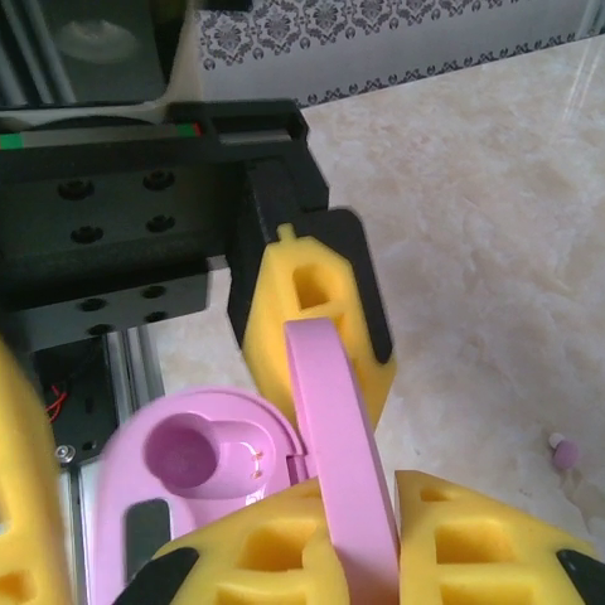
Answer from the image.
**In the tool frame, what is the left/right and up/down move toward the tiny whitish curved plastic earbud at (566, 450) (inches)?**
right by 5.6 / down by 7.3

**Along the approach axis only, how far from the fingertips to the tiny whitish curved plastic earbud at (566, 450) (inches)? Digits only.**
8.6

